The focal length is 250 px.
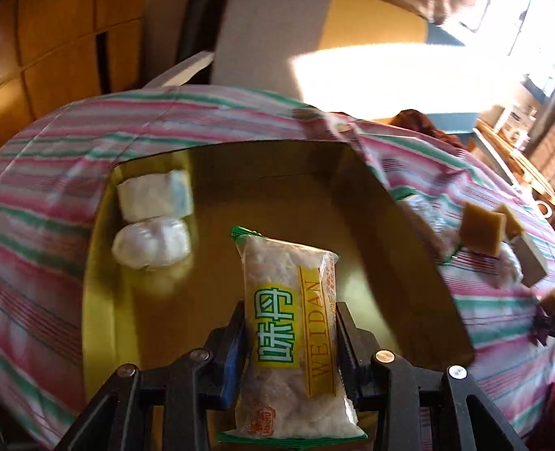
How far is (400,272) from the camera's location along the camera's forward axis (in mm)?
228

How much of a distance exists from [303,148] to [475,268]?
28.8cm

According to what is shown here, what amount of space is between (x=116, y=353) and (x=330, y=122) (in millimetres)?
429

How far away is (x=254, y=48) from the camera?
2.459 feet

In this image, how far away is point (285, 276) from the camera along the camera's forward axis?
10.4 centimetres

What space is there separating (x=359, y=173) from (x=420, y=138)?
33.9cm

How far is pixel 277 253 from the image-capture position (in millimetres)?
111

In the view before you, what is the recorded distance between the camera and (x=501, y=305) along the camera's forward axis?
0.235m

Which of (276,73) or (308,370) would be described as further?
(276,73)

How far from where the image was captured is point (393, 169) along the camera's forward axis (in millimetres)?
376

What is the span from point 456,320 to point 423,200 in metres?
0.187

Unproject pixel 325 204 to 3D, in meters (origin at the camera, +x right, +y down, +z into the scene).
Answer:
(0.056, -0.025, 0.288)

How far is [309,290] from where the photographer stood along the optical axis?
102 millimetres

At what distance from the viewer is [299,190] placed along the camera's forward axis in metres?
0.296

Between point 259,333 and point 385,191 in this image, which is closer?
point 259,333

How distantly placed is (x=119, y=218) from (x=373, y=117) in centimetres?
96.0

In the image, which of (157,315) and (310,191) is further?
(310,191)

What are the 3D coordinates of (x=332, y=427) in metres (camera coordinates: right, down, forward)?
(0.020, 0.076, 0.070)

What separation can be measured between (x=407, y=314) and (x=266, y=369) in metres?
0.185

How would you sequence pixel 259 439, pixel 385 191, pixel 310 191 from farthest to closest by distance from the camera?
pixel 310 191 > pixel 385 191 > pixel 259 439

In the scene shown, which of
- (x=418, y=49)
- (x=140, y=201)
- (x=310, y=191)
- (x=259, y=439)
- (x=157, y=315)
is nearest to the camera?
(x=259, y=439)

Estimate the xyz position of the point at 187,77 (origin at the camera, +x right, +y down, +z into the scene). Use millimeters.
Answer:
(-277, -451, 630)

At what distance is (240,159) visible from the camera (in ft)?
0.887
